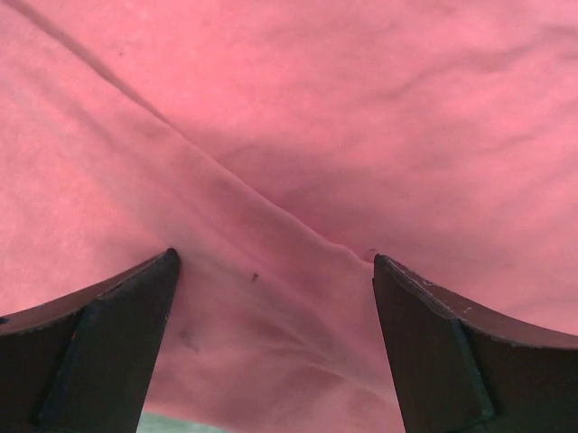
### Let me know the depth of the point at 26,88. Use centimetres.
Seen from the camera, the point at 26,88 lies at a depth of 12.8 cm.

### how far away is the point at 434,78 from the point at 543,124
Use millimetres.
The straight-line distance between the point at 543,124 and the point at 434,78 is 63 mm.

